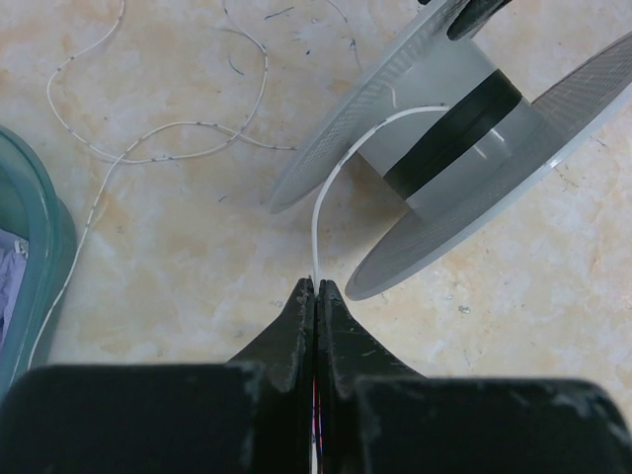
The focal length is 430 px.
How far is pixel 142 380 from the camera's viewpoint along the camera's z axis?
1.35 inches

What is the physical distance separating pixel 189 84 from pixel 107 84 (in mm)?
64

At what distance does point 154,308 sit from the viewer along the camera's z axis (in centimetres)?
33.0

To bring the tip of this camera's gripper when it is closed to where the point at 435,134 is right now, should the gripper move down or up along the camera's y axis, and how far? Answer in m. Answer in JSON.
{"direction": "up", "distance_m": 0.068}

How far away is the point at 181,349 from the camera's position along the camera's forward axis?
0.330 meters

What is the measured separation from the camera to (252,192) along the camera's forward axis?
1.090 feet

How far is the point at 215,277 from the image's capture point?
331 millimetres

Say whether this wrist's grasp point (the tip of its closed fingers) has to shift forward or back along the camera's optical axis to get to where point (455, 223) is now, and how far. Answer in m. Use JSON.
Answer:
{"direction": "forward", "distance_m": 0.020}

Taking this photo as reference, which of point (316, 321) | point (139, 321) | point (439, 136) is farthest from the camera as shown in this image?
point (139, 321)

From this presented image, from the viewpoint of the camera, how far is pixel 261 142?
13.11 inches

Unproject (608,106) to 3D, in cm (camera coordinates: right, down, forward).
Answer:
(9.6, -4.3, 13.8)

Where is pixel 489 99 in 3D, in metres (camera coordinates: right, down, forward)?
(0.080, -0.064, 0.196)

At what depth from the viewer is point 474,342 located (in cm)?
33.2

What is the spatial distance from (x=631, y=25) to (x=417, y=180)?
27.7 centimetres

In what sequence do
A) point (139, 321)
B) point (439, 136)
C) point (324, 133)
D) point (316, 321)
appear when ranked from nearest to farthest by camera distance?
point (316, 321)
point (324, 133)
point (439, 136)
point (139, 321)

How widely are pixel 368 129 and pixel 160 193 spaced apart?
19.3cm

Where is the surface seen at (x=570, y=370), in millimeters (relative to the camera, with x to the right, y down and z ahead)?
(201, 106, 333)

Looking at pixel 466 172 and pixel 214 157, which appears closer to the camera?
pixel 466 172

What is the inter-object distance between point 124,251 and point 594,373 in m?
0.381

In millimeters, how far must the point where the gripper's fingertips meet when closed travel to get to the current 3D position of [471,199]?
83

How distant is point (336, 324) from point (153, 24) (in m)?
0.325

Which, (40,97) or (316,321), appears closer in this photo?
(316,321)

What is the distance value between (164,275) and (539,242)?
0.295m

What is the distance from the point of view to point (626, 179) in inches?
13.19

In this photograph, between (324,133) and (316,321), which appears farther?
(324,133)

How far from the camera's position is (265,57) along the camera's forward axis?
0.332 meters

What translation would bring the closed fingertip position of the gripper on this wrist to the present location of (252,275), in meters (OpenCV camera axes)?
(-0.050, 0.010, 0.182)
